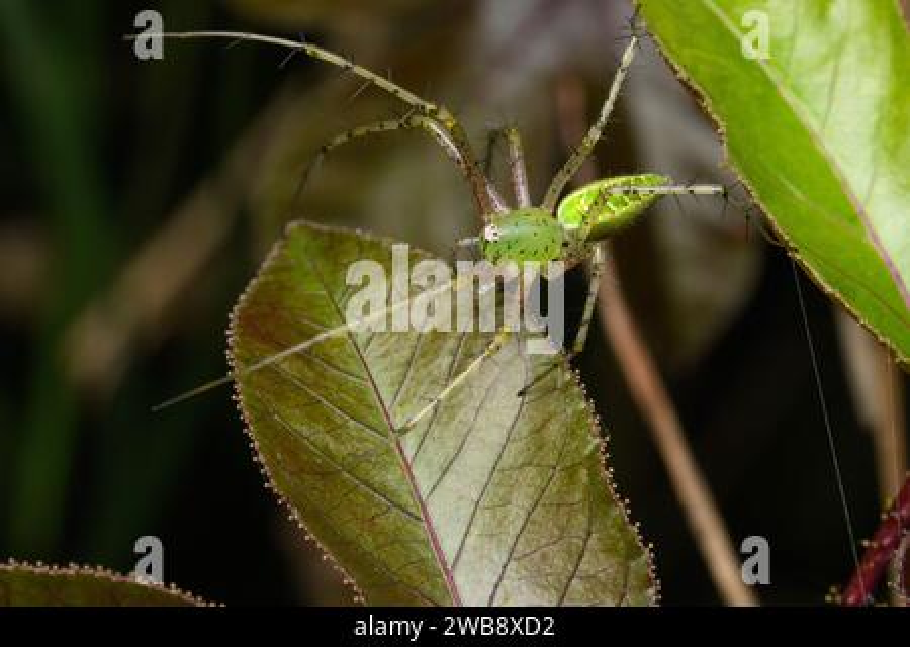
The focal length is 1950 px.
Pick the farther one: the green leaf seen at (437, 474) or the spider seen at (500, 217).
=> The spider
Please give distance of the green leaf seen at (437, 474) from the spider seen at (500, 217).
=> 4.9 cm
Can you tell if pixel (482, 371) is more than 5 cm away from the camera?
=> Yes
